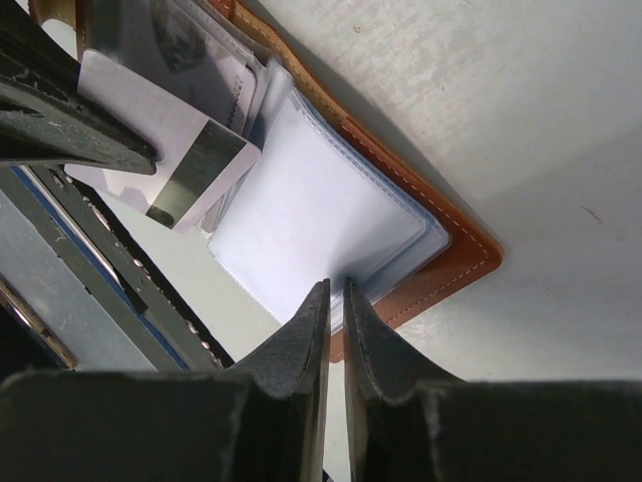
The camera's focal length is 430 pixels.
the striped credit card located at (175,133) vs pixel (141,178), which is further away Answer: Pixel (141,178)
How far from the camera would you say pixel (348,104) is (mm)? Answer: 118 mm
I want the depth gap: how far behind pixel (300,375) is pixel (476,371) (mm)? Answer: 74 mm
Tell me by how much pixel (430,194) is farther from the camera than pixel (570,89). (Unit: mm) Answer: 31 mm
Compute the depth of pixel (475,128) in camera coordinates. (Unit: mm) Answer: 101 mm
